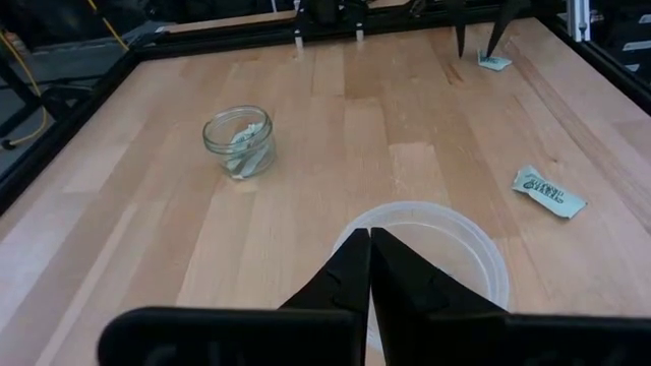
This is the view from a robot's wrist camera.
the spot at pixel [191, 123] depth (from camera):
17.5 in
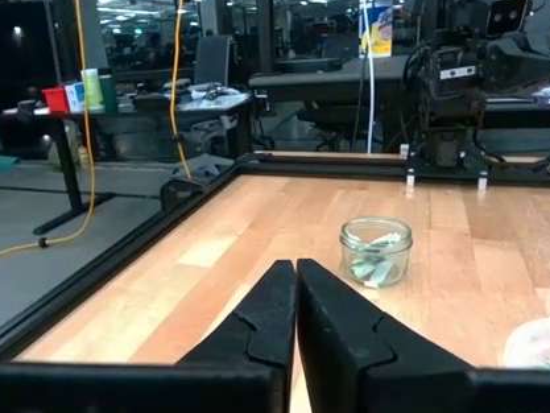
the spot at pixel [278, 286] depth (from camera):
3.4 in
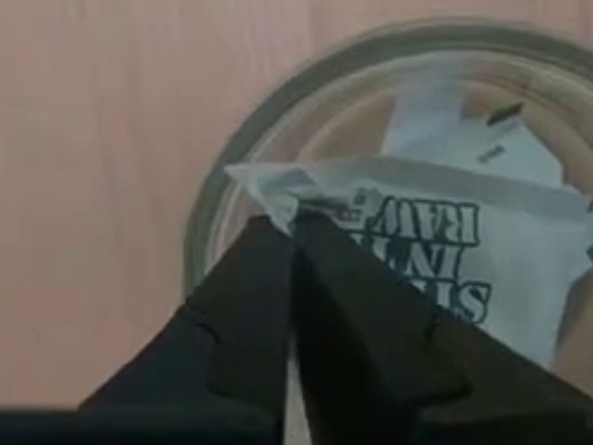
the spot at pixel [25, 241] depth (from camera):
6.4 in
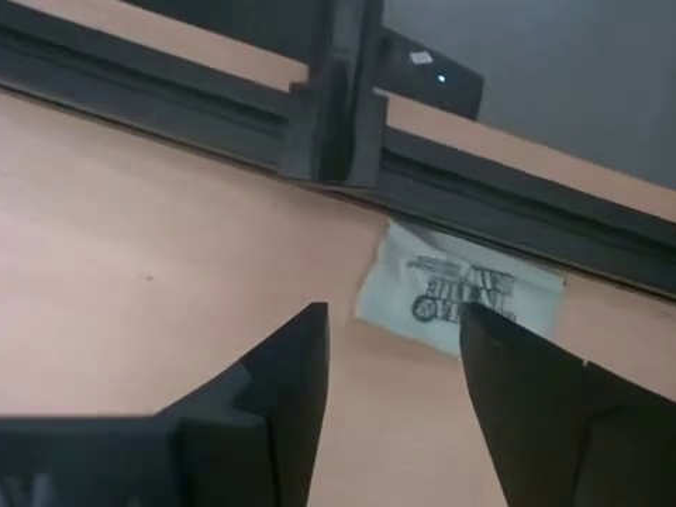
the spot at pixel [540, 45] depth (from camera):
6.5 in
